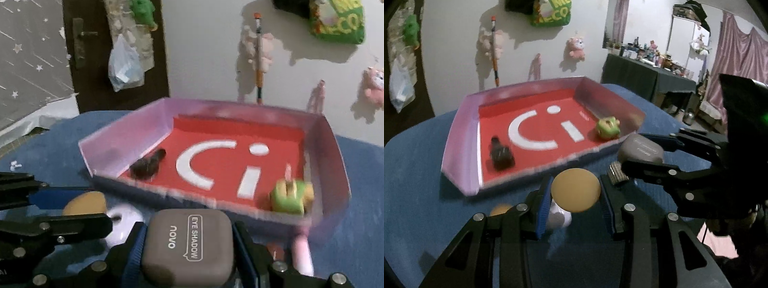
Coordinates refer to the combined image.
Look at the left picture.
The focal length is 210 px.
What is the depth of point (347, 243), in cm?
16.5
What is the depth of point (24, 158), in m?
0.41
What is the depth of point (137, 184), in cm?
22.0
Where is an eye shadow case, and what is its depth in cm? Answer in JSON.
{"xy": [187, 248], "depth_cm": 9.7}
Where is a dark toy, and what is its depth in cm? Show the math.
Pixel: (148, 165)
Edges: (143, 156), (155, 175)
Apparent size = √((155 − 143)² + (175 − 156)²) = 22 px
Real size ≈ 3.2 cm
Depth = focal length × real size ÷ apparent size = 210 × 3.2 ÷ 22 = 30.5 cm
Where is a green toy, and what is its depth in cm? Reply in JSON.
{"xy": [290, 198], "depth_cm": 19.2}
